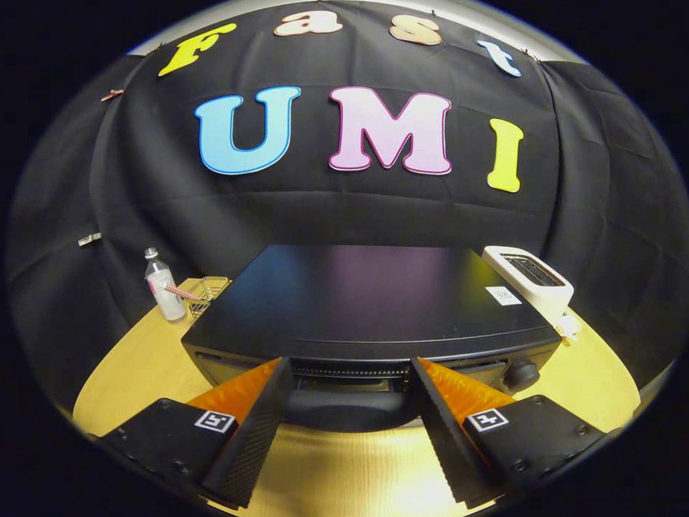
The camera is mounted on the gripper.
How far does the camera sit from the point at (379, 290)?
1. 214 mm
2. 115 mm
1
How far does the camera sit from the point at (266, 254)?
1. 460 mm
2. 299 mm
2
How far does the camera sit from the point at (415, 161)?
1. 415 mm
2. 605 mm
2
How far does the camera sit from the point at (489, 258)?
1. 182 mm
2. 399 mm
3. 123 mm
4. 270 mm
2
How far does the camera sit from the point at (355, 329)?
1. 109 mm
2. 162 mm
2
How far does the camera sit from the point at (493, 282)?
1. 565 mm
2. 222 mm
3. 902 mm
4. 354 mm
2
